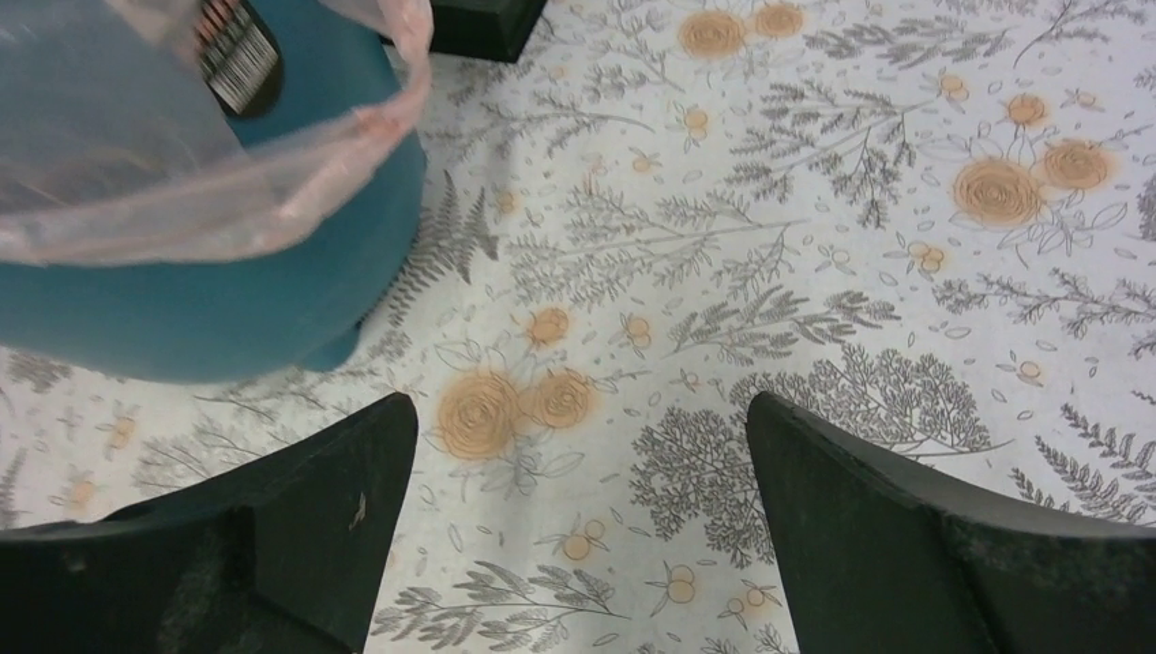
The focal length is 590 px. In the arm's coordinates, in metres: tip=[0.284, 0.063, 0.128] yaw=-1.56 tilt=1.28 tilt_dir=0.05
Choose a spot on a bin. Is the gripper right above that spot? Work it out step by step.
Bin: pixel (206, 307)
Spot straight below the gripper: (626, 484)
Gap right in the picture ≈ -0.142 m
Gap up in the picture ≈ 0.052 m
Picture right, in the arm's axes = (cos(yaw), sin(yaw)) = (cos(-1.56), sin(-1.56)) = (0.011, -1.000)
Picture up, in the arm's axes = (-sin(yaw), cos(yaw)) = (1.000, 0.011)
Move = gap right * picture right + gap up * picture up = -0.142 * (0.011, -1.000) + 0.052 * (1.000, 0.011) = (0.050, 0.143) m
New position = tip + move = (0.284, 0.063) + (0.050, 0.143) = (0.334, 0.206) m
Distance to move = sqrt(0.050^2 + 0.143^2) = 0.151 m
Lined up (within 0.02 m)? 0.151 >= 0.02, so no
